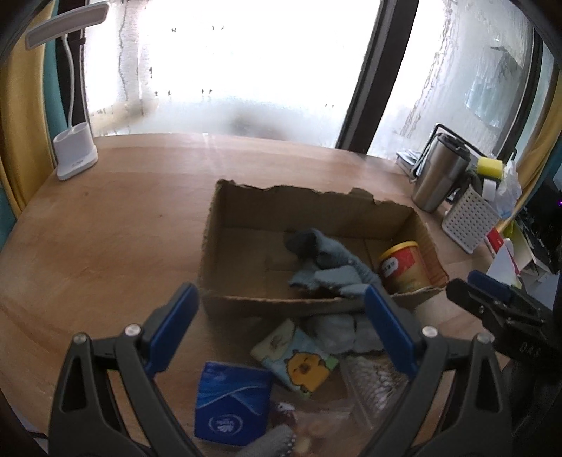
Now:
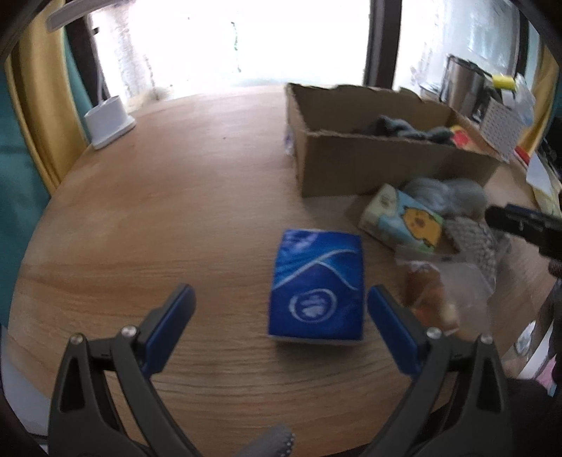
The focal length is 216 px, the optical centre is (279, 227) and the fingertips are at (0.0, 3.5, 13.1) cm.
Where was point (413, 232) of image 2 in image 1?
[292, 377]
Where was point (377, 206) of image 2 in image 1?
[264, 347]
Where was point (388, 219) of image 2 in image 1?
[271, 362]
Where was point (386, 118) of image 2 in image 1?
[318, 235]
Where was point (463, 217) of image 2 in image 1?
[365, 358]
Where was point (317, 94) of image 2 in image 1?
[247, 194]
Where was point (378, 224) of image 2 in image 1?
[262, 363]
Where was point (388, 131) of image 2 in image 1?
[316, 252]
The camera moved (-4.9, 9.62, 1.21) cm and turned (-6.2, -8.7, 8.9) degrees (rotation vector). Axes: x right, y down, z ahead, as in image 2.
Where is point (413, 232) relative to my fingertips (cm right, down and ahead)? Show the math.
Match in image 1: (292, 377)
Lens distortion: too large to triangulate
Depth by eye ≈ 13.7 cm
Right of the camera ≈ 9.9 cm
Down from the camera ≈ 0.3 cm
From the fingertips = (right, down, depth) - fingertips = (9.9, 0.3, 13.7) - (0.0, 3.5, 13.1) = (9.9, -3.2, 0.6) cm
Between the fingers? no
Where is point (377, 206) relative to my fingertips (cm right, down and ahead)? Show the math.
Match in image 1: (264, 347)
Lens distortion: too large to triangulate
Depth by eye ≈ 15.4 cm
Right of the camera ≈ 7.6 cm
Down from the camera ≈ -1.7 cm
From the fingertips = (right, down, depth) - fingertips = (7.6, -1.7, 15.4) - (0.0, 3.5, 13.1) = (7.6, -5.2, 2.3) cm
Between the fingers? no
